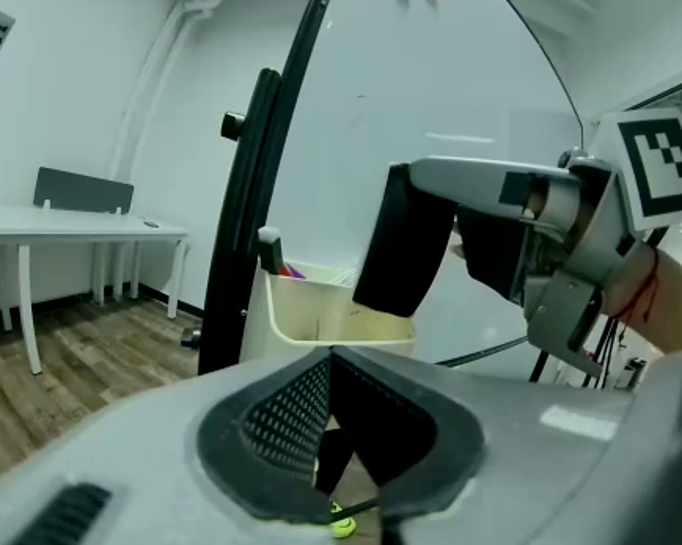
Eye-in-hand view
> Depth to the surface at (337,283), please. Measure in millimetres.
235 mm or so.
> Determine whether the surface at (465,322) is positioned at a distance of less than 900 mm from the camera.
Yes
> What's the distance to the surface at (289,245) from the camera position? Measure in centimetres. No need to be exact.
Maybe 22 cm.
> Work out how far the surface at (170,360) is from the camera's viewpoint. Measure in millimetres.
Somewhere near 1296 mm.
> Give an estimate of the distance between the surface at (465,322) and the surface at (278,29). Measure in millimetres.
My estimate is 2443 mm.
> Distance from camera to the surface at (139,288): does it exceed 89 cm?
Yes
